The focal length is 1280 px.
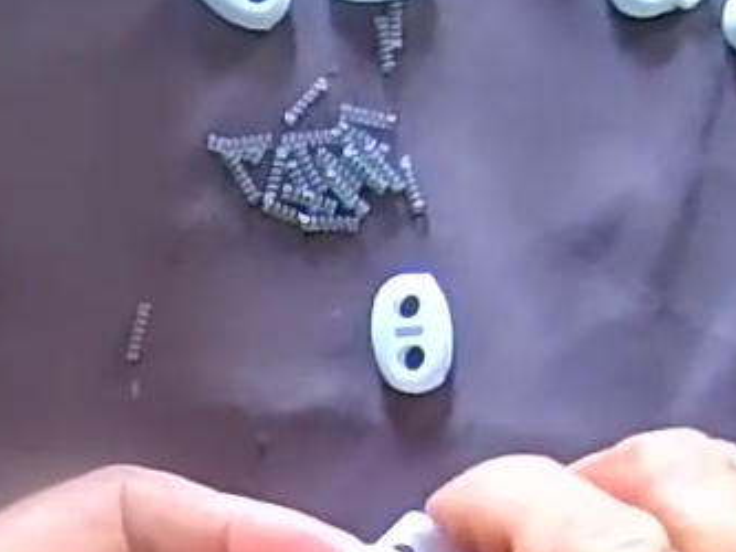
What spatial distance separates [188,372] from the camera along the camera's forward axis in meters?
0.250

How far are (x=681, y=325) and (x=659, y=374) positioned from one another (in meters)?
0.011

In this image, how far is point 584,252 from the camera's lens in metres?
0.258

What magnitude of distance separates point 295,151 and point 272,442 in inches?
2.31

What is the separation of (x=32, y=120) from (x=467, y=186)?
0.089 metres

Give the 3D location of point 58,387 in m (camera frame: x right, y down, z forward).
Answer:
(-0.061, 0.022, 0.250)

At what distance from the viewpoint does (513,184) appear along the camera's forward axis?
0.260 m

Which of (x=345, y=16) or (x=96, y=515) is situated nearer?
(x=96, y=515)

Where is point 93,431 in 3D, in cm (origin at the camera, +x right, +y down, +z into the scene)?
(-5.4, 3.1, 24.9)

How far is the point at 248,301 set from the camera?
0.254 meters

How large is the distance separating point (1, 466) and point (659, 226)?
0.455 ft

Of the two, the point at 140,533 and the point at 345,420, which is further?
the point at 345,420

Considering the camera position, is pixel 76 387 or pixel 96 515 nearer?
pixel 96 515

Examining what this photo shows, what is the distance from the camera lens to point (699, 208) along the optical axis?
0.263 metres

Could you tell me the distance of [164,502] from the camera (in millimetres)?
206

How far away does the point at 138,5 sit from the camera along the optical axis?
263 millimetres

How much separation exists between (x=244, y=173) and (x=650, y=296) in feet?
0.277

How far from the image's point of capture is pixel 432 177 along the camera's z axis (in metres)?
0.259

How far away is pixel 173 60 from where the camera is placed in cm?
26.1

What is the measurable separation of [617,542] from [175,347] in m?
0.108

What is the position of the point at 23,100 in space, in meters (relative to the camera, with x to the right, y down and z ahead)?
(-0.070, -0.036, 0.256)
